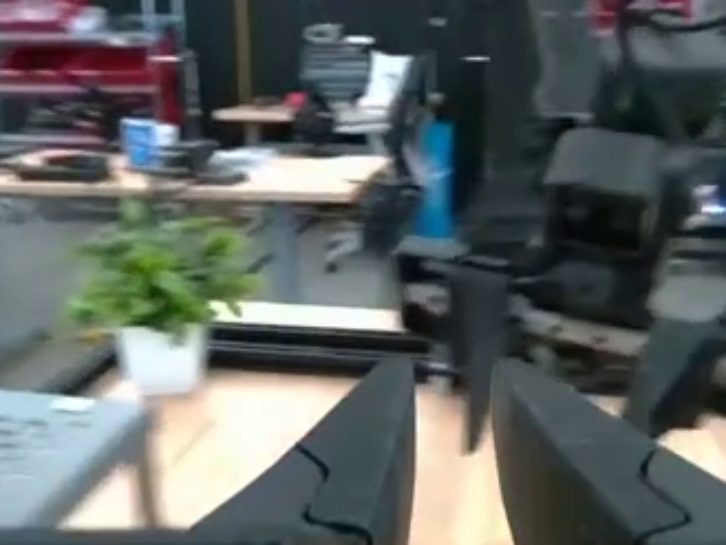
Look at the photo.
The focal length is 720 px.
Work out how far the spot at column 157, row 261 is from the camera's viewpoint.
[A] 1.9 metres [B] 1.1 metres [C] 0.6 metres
[C]
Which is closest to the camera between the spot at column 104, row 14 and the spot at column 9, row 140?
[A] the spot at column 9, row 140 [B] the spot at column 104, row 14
[A]
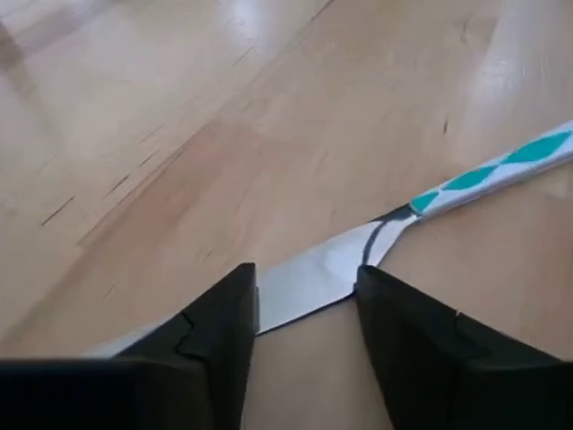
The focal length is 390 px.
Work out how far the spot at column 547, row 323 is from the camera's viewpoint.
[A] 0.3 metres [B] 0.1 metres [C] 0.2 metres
[B]
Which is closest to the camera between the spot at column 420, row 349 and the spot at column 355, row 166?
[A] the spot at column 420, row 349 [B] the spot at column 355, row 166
[A]
